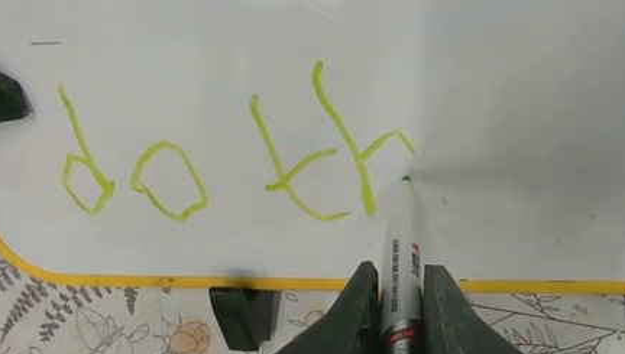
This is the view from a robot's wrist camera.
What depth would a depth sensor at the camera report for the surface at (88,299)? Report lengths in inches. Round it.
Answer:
About 12 inches.
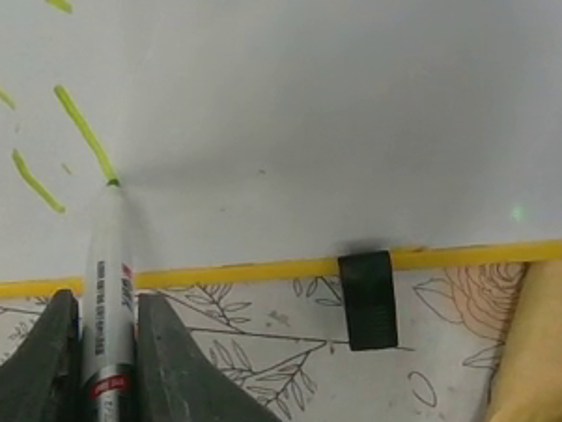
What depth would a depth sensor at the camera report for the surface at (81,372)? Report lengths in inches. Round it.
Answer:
About 5 inches.
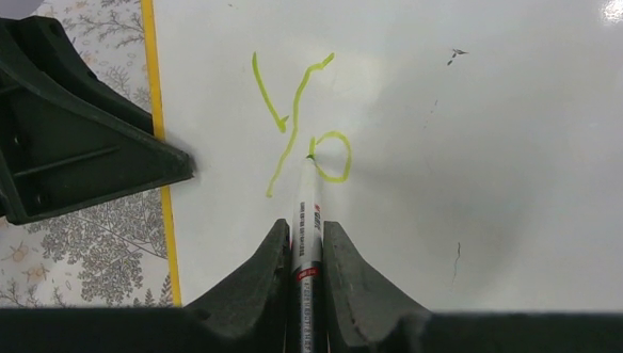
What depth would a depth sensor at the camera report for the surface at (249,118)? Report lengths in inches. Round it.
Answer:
About 8 inches.
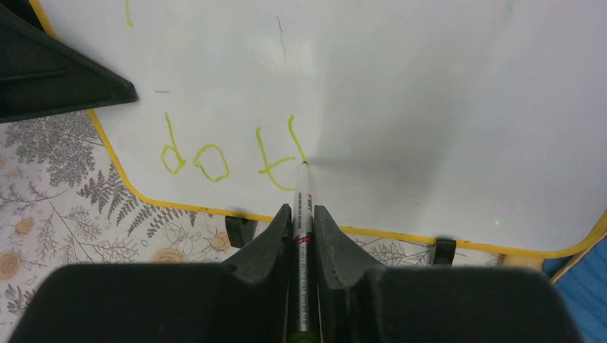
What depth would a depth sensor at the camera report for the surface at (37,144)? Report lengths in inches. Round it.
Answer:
About 14 inches.
